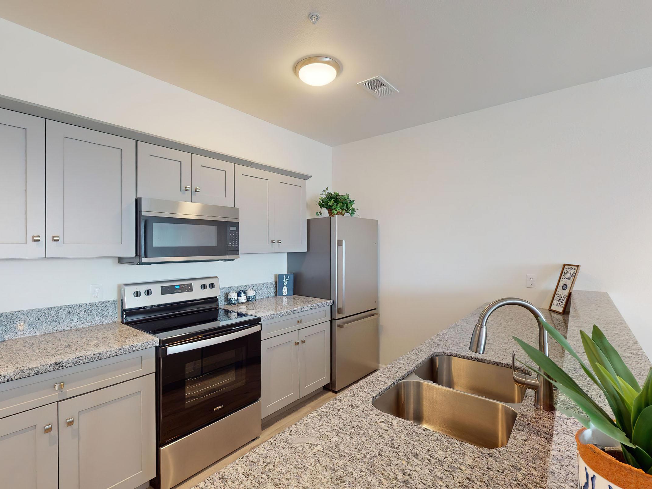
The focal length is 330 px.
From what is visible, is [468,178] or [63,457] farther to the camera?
[468,178]

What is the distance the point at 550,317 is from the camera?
234cm

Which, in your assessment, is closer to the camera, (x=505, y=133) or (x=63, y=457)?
(x=63, y=457)

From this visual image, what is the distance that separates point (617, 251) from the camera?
8.14 ft

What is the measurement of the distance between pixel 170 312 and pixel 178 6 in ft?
6.24

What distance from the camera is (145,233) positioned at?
6.51 feet

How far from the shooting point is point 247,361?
2232mm

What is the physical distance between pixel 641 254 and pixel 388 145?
2261 mm

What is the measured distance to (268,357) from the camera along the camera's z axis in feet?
8.04

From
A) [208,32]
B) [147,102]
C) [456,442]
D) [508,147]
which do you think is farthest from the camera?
[508,147]

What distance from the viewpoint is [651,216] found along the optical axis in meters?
2.38

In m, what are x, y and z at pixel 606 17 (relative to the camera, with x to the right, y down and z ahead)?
(1.52, -1.23, 1.84)

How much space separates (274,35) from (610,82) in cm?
249

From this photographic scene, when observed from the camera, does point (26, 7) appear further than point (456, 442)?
Yes

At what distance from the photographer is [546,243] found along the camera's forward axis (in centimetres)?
273

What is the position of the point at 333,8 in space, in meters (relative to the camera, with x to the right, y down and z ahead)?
(0.04, -1.23, 1.70)

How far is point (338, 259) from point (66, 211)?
2066mm

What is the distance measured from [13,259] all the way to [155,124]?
4.13 ft

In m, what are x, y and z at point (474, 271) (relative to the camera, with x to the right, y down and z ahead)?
(1.36, 0.25, 3.05)

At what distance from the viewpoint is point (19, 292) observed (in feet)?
5.79

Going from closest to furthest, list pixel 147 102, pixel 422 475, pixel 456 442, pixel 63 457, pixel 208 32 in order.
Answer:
pixel 422 475, pixel 456 442, pixel 63 457, pixel 208 32, pixel 147 102

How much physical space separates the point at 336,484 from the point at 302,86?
2503 millimetres

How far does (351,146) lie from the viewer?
3890mm
